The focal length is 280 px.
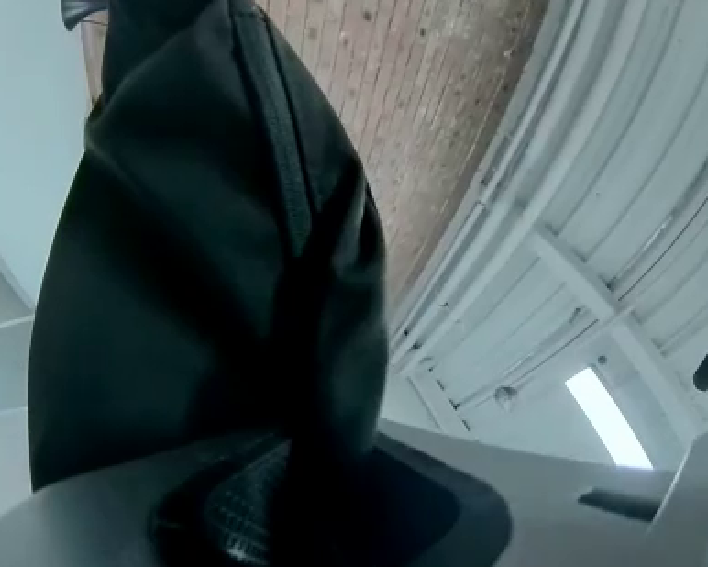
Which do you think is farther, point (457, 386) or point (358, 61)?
point (457, 386)

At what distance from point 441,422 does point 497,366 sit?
3.009 ft

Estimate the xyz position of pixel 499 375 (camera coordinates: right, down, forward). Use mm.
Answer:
(1251, 769, 2205)

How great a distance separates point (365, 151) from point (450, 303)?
1376 mm

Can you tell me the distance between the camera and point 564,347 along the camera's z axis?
168.3 cm

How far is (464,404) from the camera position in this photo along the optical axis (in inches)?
102.87

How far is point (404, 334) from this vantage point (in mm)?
2561

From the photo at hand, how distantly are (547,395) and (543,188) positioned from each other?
149.5cm

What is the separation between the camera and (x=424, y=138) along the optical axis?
1.22 m

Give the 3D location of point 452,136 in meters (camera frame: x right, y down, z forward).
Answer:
(0.510, -0.737, 1.297)

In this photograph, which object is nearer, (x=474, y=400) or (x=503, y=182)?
(x=503, y=182)

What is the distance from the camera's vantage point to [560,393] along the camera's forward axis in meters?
1.73

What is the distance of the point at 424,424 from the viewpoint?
2722 mm

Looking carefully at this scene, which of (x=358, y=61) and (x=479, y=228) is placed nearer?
(x=358, y=61)

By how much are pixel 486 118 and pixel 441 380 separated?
2.48m

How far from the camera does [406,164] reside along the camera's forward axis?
1.29 meters

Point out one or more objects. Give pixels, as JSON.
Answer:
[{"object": "dark fabric", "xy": [224, 222]}]

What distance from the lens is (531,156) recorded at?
50.34 inches
